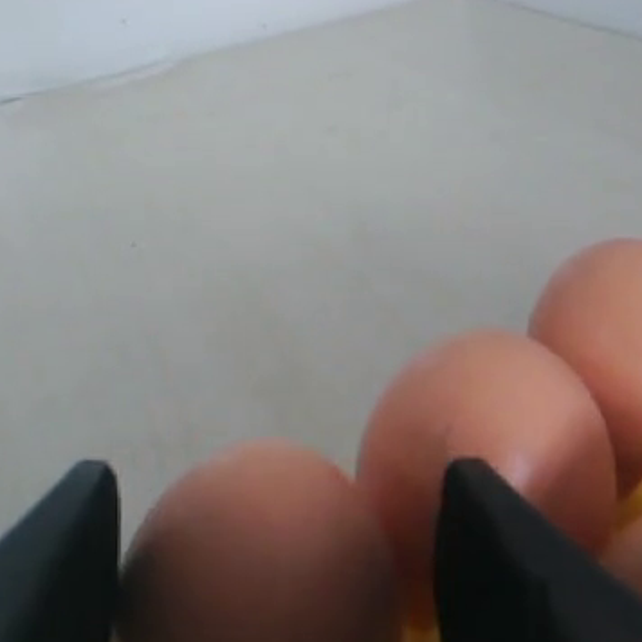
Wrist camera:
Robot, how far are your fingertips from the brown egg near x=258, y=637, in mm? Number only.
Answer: 19
